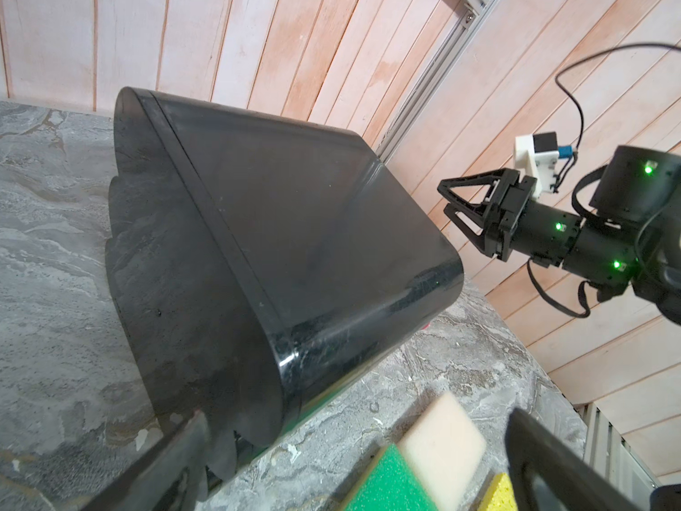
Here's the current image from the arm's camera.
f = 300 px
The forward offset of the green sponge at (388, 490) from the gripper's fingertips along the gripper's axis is 3 inches.
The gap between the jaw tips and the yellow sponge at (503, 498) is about 14 inches.
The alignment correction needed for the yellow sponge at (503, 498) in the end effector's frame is 6 inches right and 11 inches down.
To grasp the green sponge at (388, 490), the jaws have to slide right.
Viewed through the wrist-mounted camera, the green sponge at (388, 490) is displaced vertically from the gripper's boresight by 8 inches down.
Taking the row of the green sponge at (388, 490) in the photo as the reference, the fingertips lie above it.
